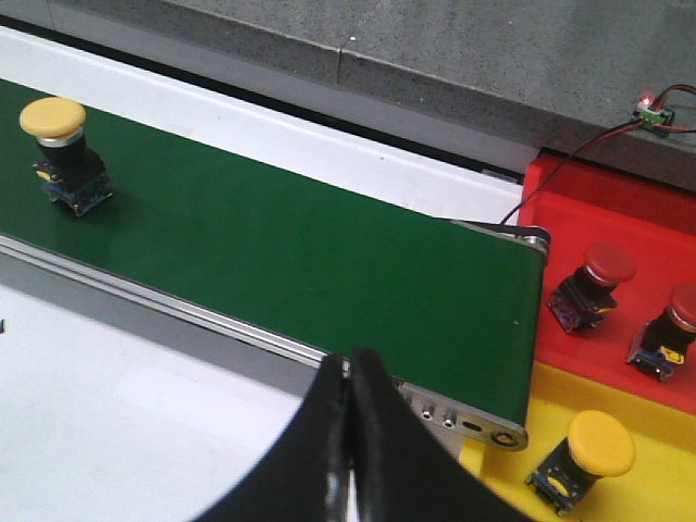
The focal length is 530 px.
1. Tell me the up/down offset of the yellow tray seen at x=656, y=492 relative to the end effector's line of sight in the wrist image.
8.4 in down
2. In gripper-forward terms, how far away is the red button seen at x=610, y=261 from the tips?
10.9 in
3. Looking at the image, how far left or right of the fingertips is the green conveyor belt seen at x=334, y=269?
0.5 in to the left
4. The gripper needs to line up with the yellow tray; what side-to-side move does that take?
8.2 in to the right
5. how far left or right do the fingers have to go to be in line with the red button seen at x=610, y=261
7.6 in to the right
